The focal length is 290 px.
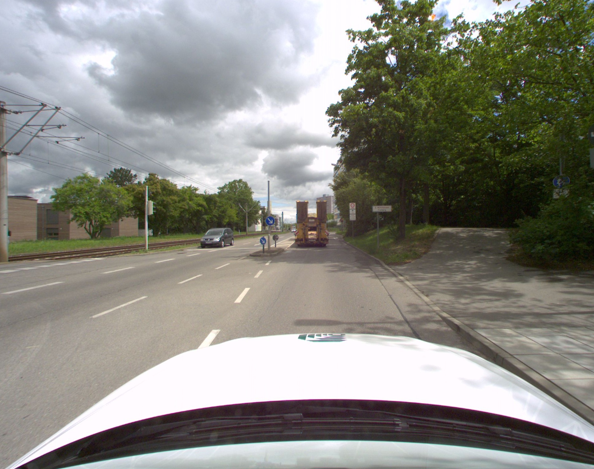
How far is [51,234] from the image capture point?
47599 millimetres

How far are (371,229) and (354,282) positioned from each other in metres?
24.7

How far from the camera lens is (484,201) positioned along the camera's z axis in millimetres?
25706

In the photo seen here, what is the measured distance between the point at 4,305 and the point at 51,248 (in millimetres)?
19402

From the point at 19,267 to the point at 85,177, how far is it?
74.4ft

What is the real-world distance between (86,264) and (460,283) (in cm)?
1467

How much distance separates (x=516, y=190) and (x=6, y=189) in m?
28.4

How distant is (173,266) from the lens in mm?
11585

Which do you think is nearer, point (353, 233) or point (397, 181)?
point (397, 181)

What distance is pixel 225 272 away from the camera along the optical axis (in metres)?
10.1

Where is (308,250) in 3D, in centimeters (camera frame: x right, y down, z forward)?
(79, 100, 1860)

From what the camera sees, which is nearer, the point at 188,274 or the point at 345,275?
the point at 345,275

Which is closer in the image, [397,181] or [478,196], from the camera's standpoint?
[397,181]

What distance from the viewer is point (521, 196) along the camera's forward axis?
1862 centimetres

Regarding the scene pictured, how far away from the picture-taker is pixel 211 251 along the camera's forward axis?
2007cm

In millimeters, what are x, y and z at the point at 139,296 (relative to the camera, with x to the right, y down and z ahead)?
(-3501, 1370, 6830)

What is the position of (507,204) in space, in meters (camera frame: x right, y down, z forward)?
(15.85, -2.21, 20.55)

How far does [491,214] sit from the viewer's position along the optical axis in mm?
22318

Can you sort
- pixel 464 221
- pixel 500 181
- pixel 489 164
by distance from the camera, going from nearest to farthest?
pixel 489 164, pixel 500 181, pixel 464 221

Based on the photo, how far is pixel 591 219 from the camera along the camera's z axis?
7.53 meters

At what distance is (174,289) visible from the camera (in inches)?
296

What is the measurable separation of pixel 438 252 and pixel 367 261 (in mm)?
3034

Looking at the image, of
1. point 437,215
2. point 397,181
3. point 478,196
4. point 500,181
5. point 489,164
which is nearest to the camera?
point 397,181
